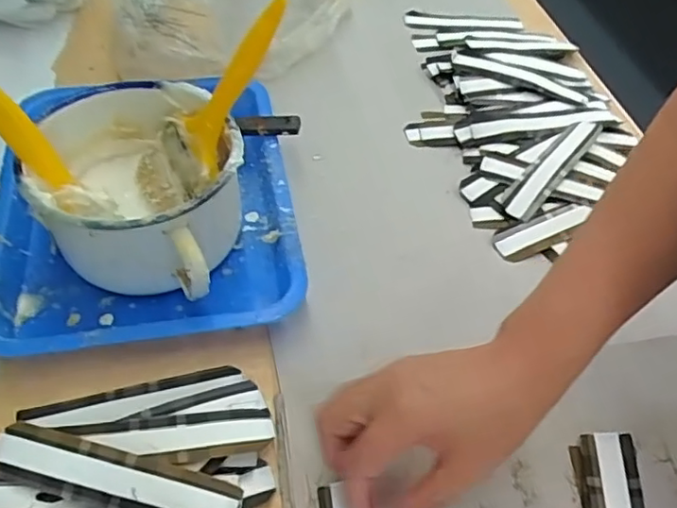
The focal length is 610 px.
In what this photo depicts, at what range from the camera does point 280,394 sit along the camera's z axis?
414 mm

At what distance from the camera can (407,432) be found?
1.036 feet

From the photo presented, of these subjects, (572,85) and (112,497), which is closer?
(112,497)

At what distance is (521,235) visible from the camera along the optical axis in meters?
0.51

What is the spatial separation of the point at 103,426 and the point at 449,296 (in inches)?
10.33

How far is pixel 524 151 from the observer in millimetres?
554

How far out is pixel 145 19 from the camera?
22.28 inches

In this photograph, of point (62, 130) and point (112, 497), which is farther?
point (62, 130)

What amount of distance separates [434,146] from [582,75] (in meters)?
0.19

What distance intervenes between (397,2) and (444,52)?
0.10 m

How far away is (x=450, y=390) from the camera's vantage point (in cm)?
31.8

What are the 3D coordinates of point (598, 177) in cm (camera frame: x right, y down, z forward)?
(23.2, -6.9, 53.8)

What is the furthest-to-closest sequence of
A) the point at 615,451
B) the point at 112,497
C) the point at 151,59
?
1. the point at 151,59
2. the point at 615,451
3. the point at 112,497

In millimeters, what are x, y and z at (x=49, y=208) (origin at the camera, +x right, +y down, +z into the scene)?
(-183, -29, 394)

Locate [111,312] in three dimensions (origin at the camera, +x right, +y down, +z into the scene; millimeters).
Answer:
(-163, 42, 447)

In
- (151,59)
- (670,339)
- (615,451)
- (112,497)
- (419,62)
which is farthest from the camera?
(419,62)

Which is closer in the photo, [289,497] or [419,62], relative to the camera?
[289,497]

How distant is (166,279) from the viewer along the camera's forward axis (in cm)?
44.5

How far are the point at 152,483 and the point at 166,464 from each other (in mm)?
16

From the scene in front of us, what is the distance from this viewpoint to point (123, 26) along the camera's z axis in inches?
23.00

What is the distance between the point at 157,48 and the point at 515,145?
340 mm

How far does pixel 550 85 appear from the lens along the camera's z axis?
0.61 m

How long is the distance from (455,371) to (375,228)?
221 mm
